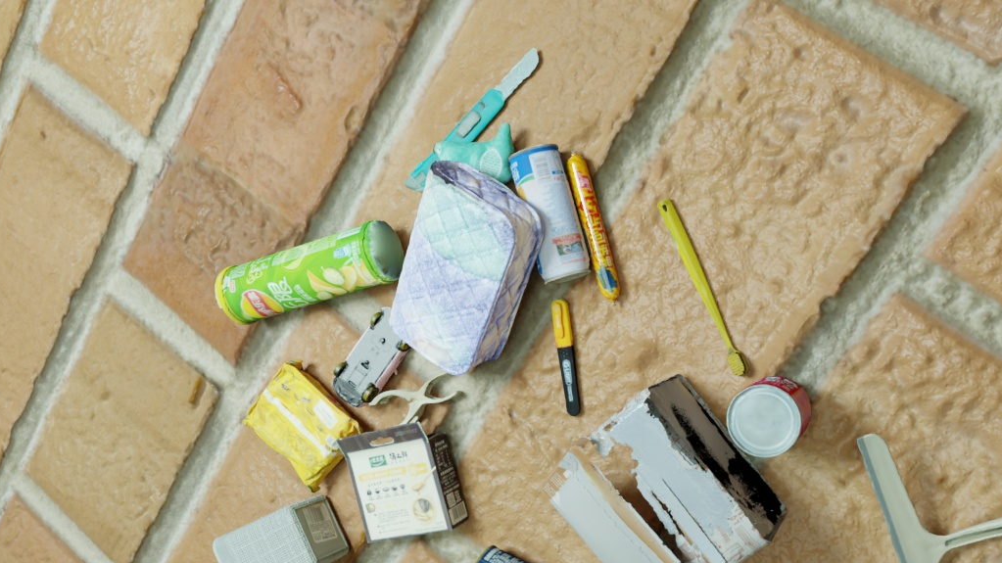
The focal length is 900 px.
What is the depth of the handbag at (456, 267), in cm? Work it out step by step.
Edges: (494, 179), (432, 363)
Real size across the line of sight ≈ 20.0 cm
Size in the image = √((494 - 432)² + (363 - 179)²) = 194 px
Depth = focal length × real size / size in the image = 900 × 20.0 / 194 = 92.8 cm
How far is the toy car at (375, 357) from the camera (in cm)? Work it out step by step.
Edges: (391, 309), (333, 388)
Real size across the line of sight ≈ 11.1 cm
Size in the image = √((391 - 333)² + (388 - 309)²) = 98 px
Depth = focal length × real size / size in the image = 900 × 11.1 / 98 = 101.9 cm
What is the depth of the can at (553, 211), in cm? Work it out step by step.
Edges: (531, 147), (569, 280)
Real size across the line of sight ≈ 14.1 cm
Size in the image = √((569 - 531)² + (280 - 147)²) = 138 px
Depth = focal length × real size / size in the image = 900 × 14.1 / 138 = 92.0 cm
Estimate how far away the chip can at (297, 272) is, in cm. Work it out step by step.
Edges: (215, 298), (402, 244)
Real size across the line of sight ≈ 21.9 cm
Size in the image = √((402 - 215)² + (298 - 244)²) = 195 px
Depth = focal length × real size / size in the image = 900 × 21.9 / 195 = 101.1 cm
